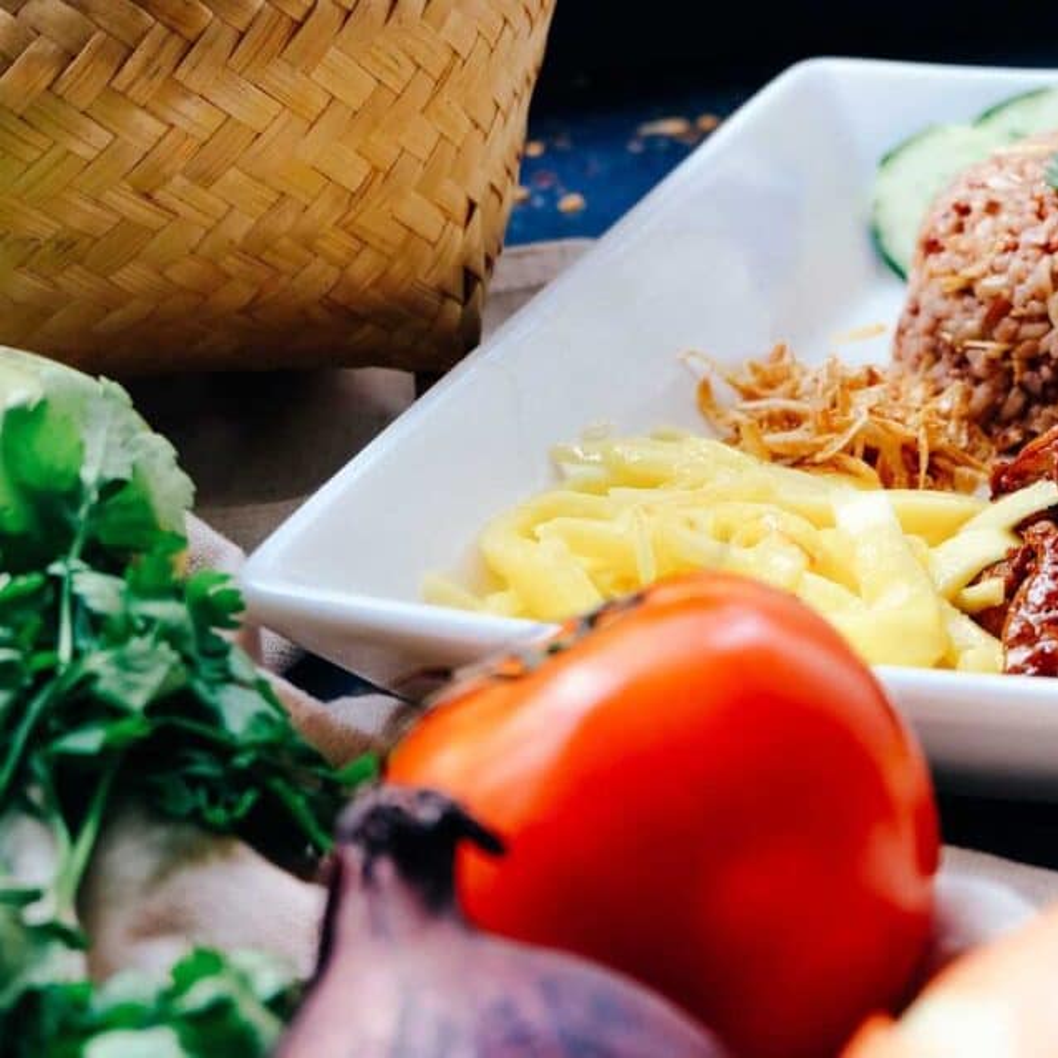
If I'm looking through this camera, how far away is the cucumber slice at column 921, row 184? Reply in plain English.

61.0 centimeters from the camera.

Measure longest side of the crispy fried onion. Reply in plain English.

That's around 5.7 centimeters.

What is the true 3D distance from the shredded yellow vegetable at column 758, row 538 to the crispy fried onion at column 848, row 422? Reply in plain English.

Around 6.2 centimeters.

